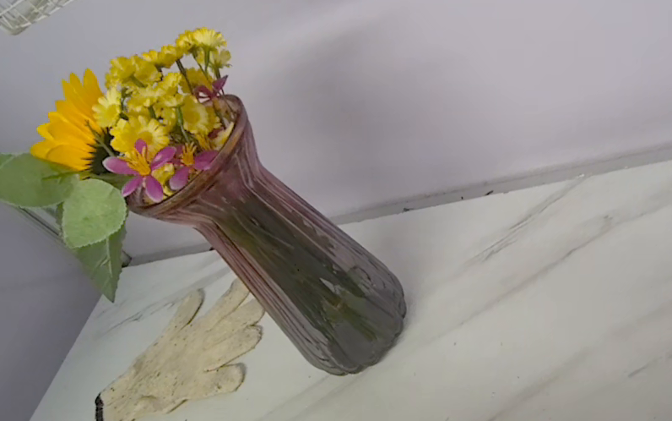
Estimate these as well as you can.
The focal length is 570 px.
<question>Distance of the spot at pixel [663, 54] from the lens? (Unit: millimeters) Use a full sentence.</question>
<answer>The camera is separated from the spot at pixel [663, 54] by 417 mm.</answer>
<question>What's the z-distance of the spot at pixel [419, 364] from the camera? (Unit: millimeters) Use a full sentence.</question>
<answer>From the viewpoint of this photo, the spot at pixel [419, 364] is 459 mm away.</answer>
<question>Give the depth of the spot at pixel [20, 348] relative to the camera. (Unit: millimeters) Use a full sentence.</question>
<answer>The spot at pixel [20, 348] appears at a camera distance of 836 mm.</answer>
